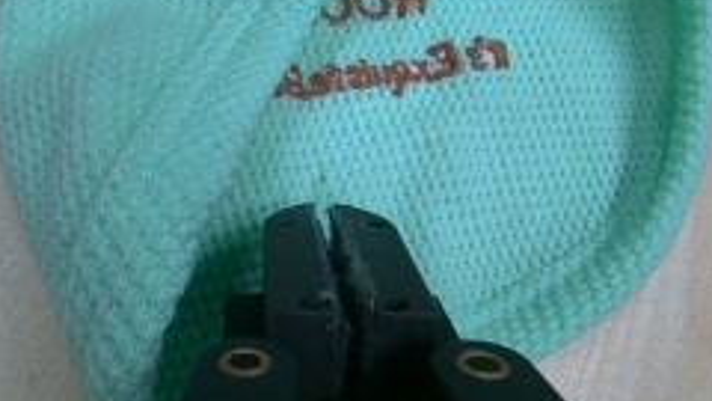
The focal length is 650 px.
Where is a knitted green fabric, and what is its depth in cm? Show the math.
Pixel: (399, 40)
Edges: (4, 154), (704, 154)
Apparent size = 704 − 4 = 700 px
Actual size ≈ 12.5 cm
Distance = focal length × actual size ÷ apparent size = 650 × 12.5 ÷ 700 = 11.6 cm
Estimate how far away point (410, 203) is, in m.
0.104
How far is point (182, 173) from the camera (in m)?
0.095
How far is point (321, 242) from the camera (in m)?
0.091
